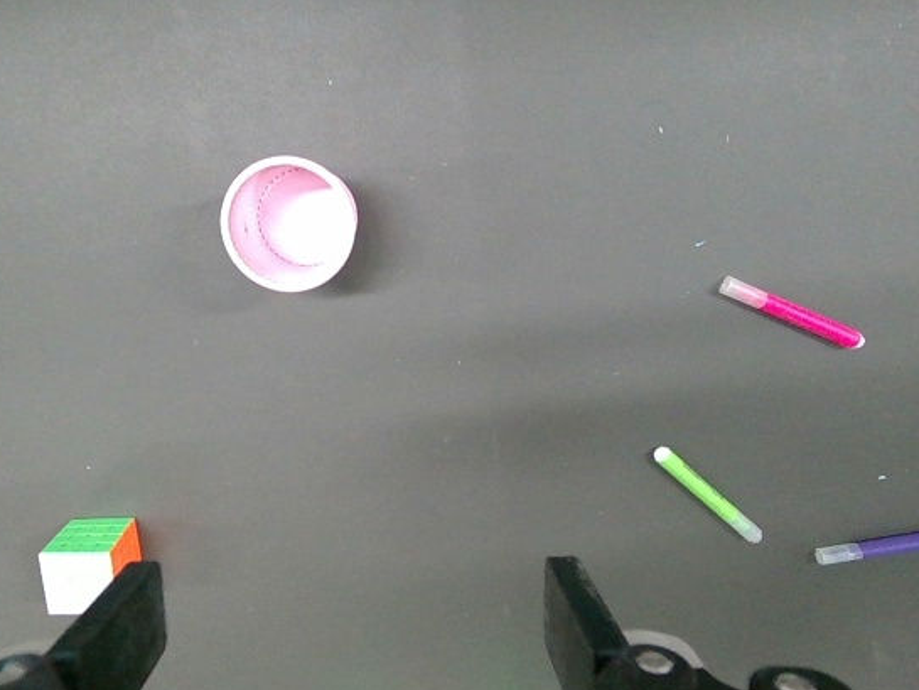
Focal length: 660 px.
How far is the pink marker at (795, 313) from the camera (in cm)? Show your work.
True size ~ 13.4 cm
Edge pixels: (722, 282), (863, 343)
Apparent size = sqrt((863 - 722)**2 + (343 - 282)**2) = 154 px
Depth = focal length * true size / apparent size = 660 * 13.4 / 154 = 57.4 cm
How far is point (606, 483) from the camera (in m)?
0.592
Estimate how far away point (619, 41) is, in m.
0.498
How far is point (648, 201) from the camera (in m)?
0.528
